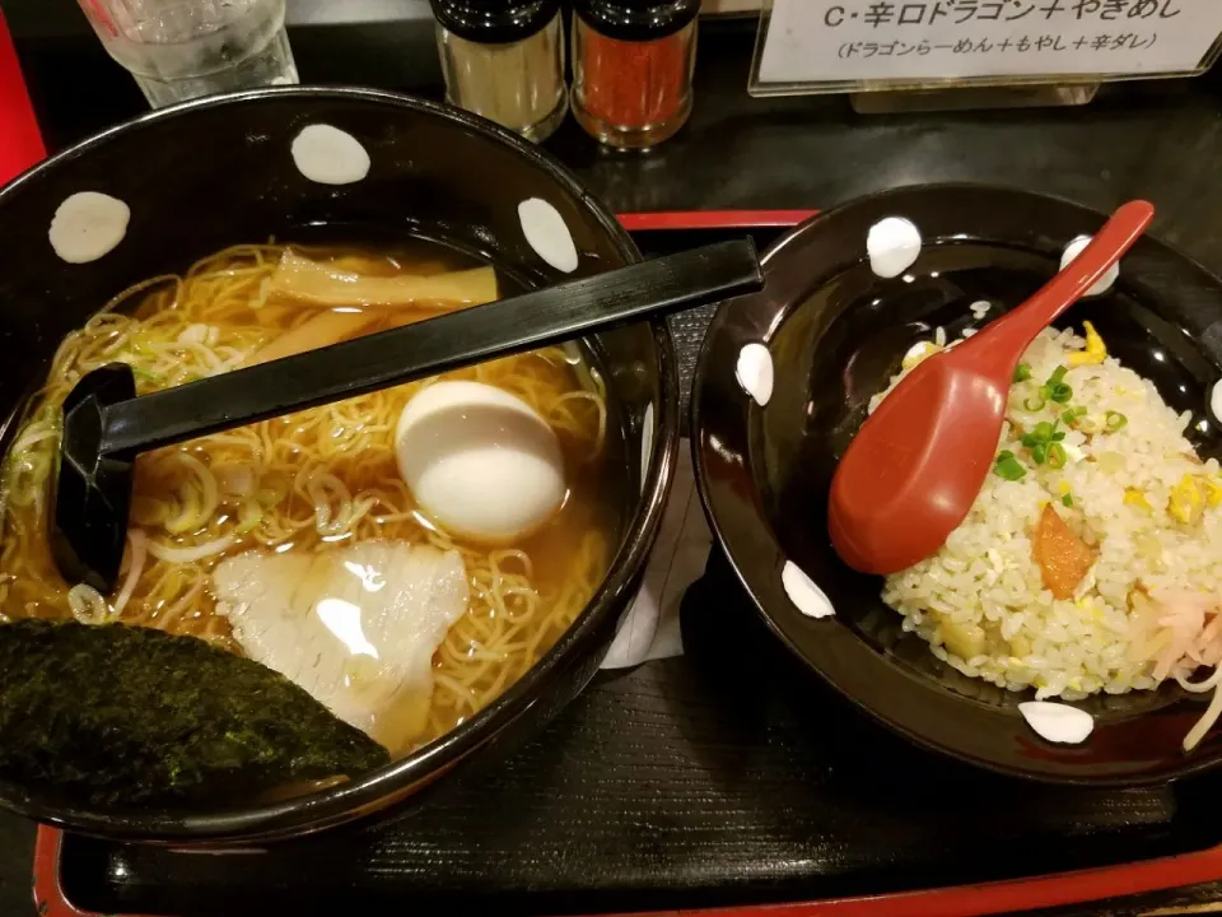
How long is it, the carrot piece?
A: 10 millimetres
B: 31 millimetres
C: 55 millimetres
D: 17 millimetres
B
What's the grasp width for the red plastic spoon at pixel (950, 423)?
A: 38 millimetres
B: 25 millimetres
A
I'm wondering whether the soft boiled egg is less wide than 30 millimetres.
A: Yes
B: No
B
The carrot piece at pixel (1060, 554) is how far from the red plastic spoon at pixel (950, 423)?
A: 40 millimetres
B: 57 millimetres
B
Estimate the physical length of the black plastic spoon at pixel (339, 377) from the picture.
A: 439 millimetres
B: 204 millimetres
B
